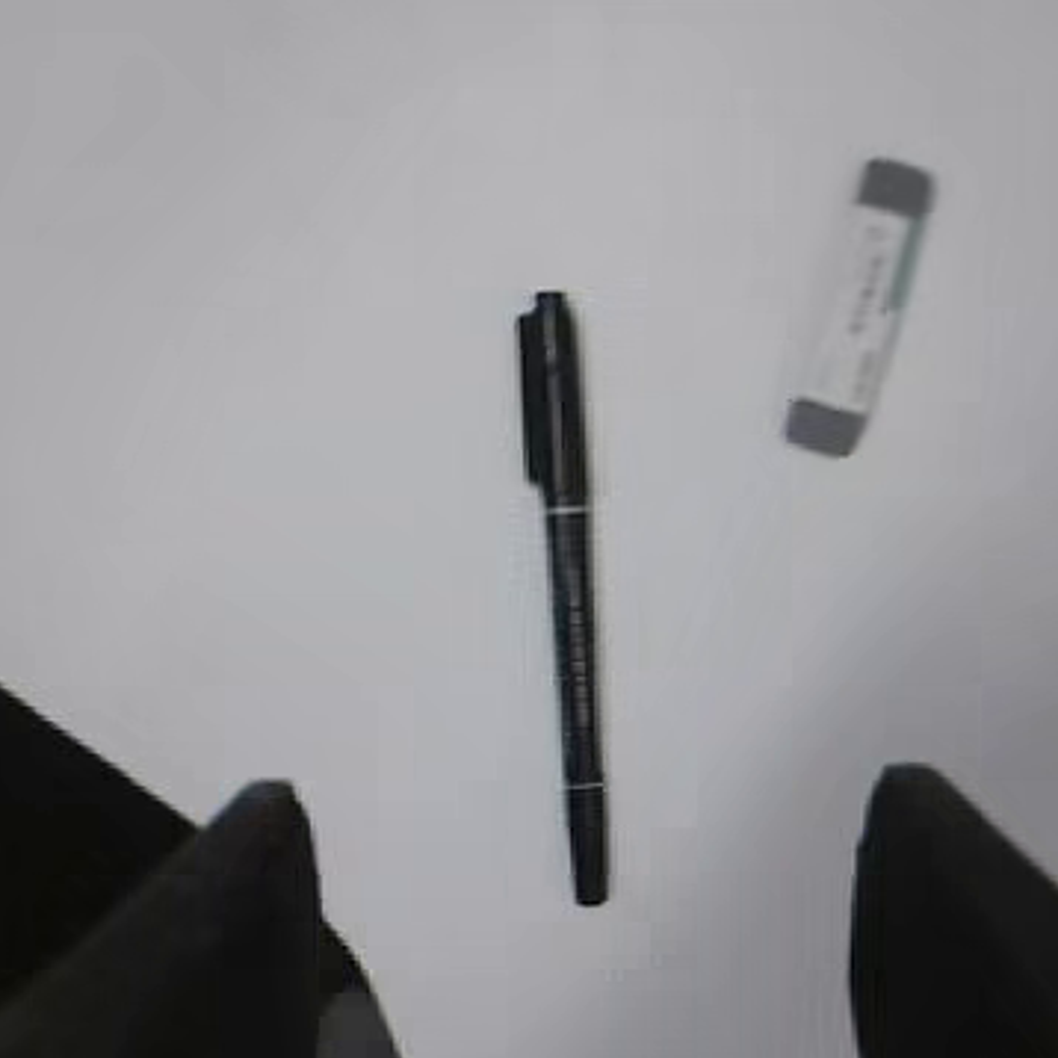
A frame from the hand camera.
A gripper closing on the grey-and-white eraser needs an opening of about 0.6 in.
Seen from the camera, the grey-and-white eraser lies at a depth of 12.3 in.
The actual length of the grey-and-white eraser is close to 2.5 in.
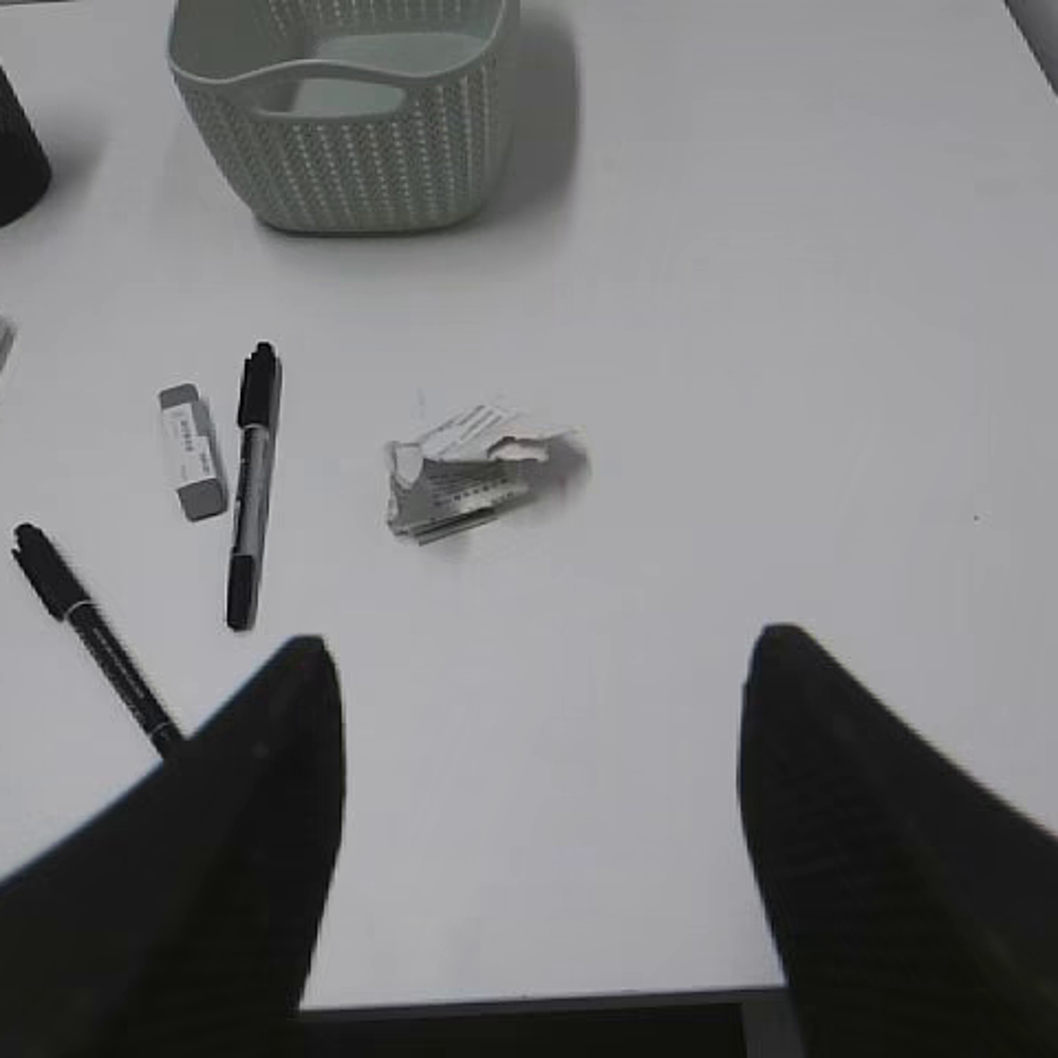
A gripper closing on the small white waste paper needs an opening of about 1.6 in.
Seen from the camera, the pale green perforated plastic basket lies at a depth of 17.8 in.
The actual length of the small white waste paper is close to 2.7 in.
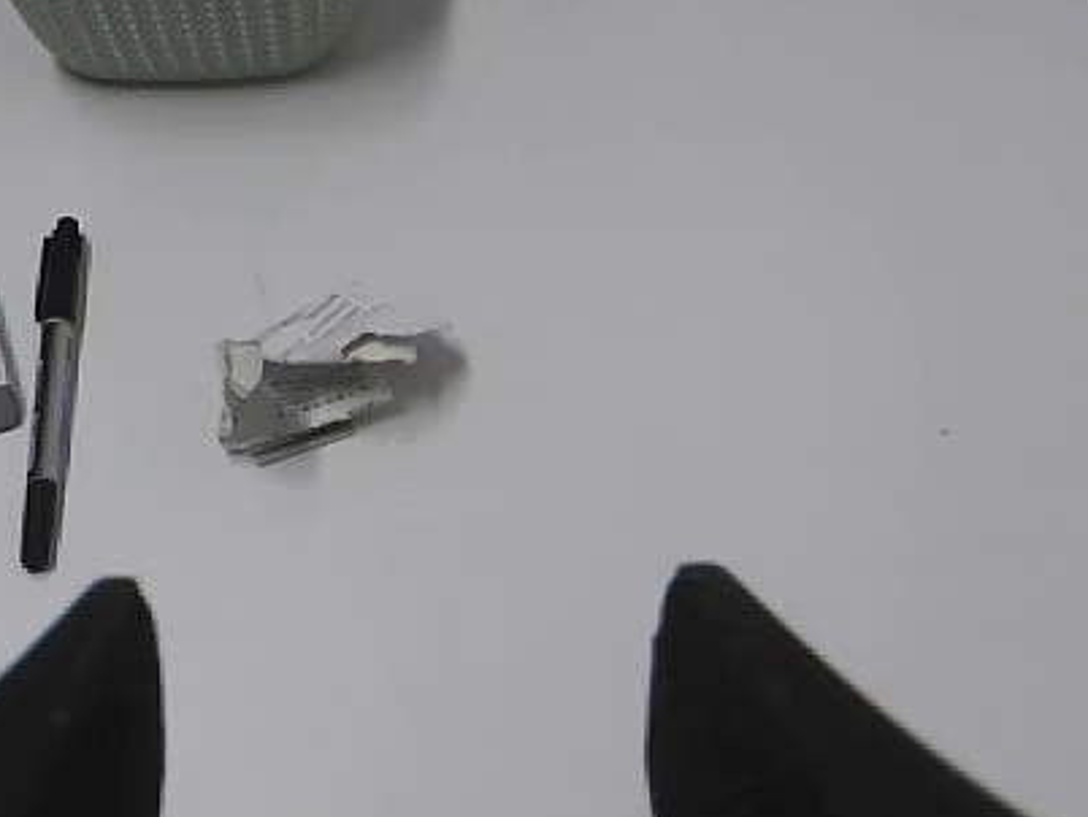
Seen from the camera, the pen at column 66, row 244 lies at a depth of 18.0 in.
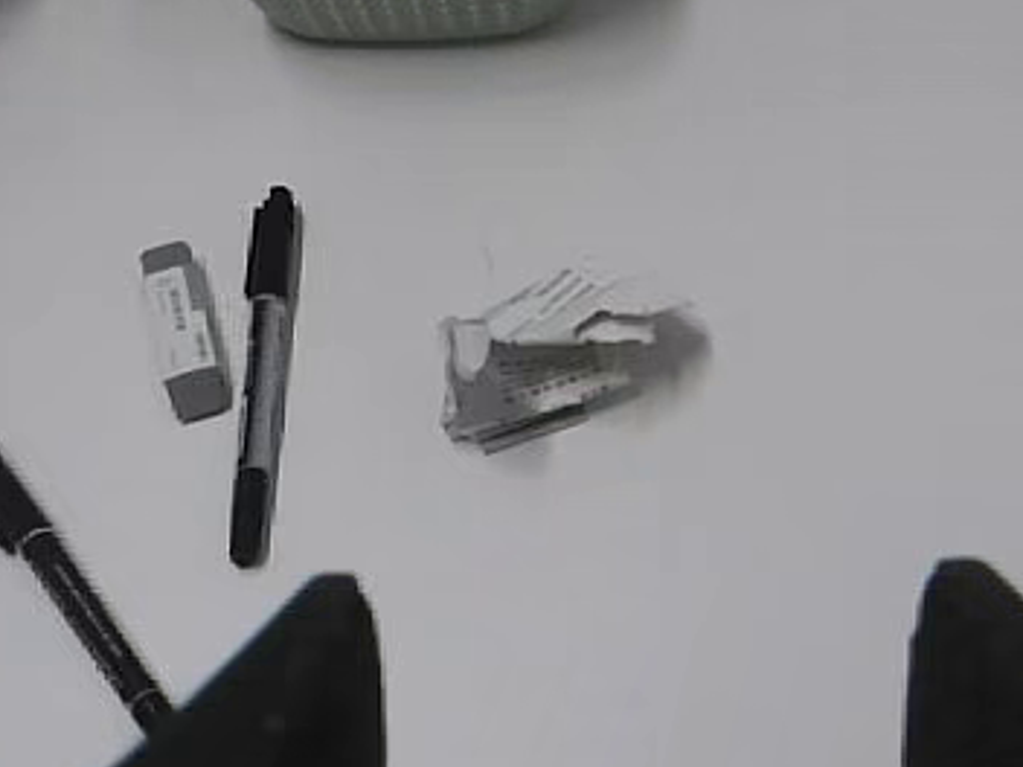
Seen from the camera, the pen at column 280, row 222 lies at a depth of 18.0 in.
